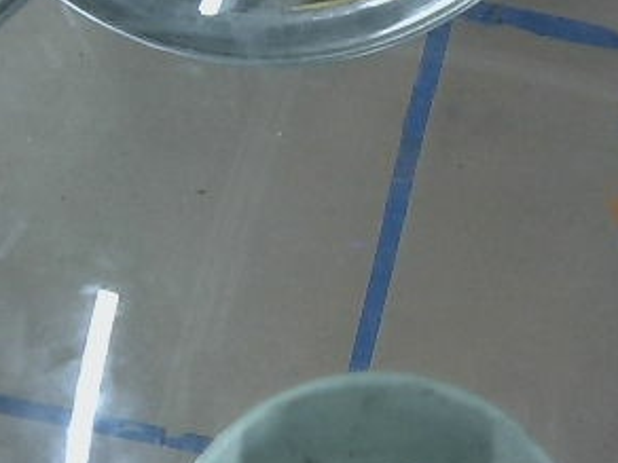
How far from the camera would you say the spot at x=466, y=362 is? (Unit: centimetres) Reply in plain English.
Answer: The image puts the spot at x=466, y=362 at a depth of 48.8 centimetres.
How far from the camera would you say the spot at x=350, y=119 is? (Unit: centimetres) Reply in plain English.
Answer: The image puts the spot at x=350, y=119 at a depth of 46.1 centimetres.
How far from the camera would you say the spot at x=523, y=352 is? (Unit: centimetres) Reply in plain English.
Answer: The image puts the spot at x=523, y=352 at a depth of 48.6 centimetres.
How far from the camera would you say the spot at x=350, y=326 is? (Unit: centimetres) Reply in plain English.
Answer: The image puts the spot at x=350, y=326 at a depth of 48.5 centimetres.
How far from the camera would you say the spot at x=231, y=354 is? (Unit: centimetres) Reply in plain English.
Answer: The image puts the spot at x=231, y=354 at a depth of 47.6 centimetres.
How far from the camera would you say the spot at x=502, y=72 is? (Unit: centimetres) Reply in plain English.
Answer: The image puts the spot at x=502, y=72 at a depth of 45.4 centimetres.
